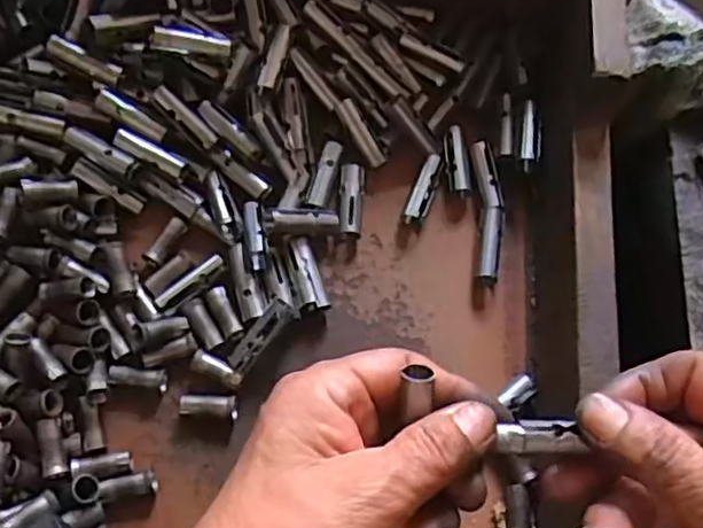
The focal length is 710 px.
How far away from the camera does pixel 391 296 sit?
0.348 metres

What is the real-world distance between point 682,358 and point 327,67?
0.225 meters

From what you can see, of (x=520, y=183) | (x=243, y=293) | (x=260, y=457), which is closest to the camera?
(x=260, y=457)

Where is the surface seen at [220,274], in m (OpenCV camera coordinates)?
(-0.063, 0.005, 0.339)

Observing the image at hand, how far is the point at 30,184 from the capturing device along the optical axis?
1.040 ft

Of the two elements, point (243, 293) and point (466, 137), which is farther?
point (466, 137)

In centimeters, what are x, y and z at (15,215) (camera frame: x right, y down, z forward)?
(-15.3, -2.2, 32.1)

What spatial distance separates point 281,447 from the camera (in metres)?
0.216

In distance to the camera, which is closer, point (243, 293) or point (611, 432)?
point (611, 432)

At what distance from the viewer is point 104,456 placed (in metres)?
0.307

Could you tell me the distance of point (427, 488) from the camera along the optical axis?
0.706 feet

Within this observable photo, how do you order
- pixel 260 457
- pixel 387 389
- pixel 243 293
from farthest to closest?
pixel 243 293 → pixel 387 389 → pixel 260 457

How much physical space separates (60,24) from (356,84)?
14.5cm

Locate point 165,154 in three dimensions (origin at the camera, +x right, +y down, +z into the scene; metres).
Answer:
(-0.090, -0.053, 0.341)

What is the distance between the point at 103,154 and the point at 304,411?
0.181 m

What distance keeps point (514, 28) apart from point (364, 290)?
165 millimetres

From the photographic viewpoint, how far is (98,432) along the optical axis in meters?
0.311

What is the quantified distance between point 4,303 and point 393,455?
0.200 metres

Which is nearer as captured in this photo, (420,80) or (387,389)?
(387,389)

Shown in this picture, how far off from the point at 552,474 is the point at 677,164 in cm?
18.0

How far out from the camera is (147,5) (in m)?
0.349

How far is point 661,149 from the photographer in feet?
1.169

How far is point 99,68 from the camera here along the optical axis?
0.342 meters
